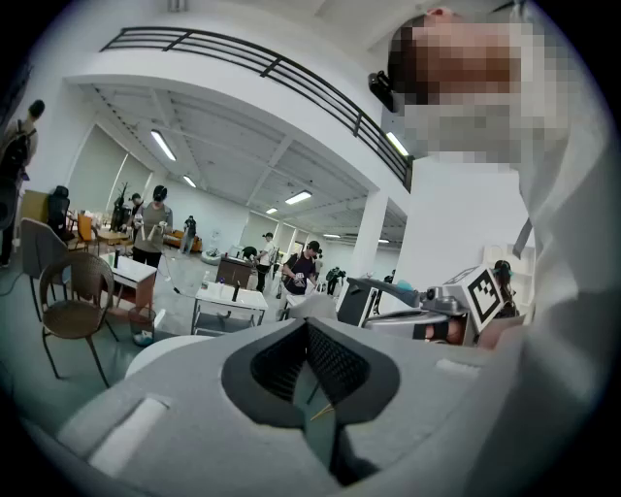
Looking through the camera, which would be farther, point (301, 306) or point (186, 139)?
point (186, 139)

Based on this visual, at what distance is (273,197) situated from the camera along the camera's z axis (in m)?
4.557

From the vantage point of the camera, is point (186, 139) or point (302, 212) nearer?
point (186, 139)

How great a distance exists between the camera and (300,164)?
2468 millimetres

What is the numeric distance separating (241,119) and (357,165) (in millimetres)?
1751

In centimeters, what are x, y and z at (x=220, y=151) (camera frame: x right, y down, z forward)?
(-179.5, -194.5, 249.4)

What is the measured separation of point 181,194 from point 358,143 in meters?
6.111

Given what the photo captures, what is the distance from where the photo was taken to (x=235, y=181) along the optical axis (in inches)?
151.26

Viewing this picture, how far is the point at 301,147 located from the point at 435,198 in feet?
8.133

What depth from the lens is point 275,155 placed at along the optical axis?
2102mm

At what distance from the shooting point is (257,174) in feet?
10.407

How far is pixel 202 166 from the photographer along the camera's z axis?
330.1 centimetres

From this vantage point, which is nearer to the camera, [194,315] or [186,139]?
[194,315]

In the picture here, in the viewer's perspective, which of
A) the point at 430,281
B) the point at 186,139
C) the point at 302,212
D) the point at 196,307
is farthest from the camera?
the point at 302,212

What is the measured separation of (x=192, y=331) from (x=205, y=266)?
12.409ft

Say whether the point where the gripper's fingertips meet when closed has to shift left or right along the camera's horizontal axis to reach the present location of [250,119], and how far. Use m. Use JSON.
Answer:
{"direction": "left", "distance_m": 0.762}

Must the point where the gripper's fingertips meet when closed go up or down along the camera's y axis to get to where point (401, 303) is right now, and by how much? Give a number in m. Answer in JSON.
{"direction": "down", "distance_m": 0.428}

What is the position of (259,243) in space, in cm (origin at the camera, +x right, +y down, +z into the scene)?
(-179.0, -5.9, 539.9)

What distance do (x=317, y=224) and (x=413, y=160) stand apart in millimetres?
3536

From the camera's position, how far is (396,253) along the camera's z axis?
4652 mm

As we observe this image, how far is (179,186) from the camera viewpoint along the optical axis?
432.3 cm

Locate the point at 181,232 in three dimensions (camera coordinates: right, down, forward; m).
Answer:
(-4.912, -0.481, 4.723)

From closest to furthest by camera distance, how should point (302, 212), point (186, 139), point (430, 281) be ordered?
point (430, 281) → point (186, 139) → point (302, 212)

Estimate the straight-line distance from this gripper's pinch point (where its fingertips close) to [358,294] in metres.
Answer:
1.385

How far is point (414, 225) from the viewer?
2297mm

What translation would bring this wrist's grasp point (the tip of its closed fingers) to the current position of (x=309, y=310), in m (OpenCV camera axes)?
(0.014, 0.563, 1.194)

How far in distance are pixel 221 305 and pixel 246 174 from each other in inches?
126.06
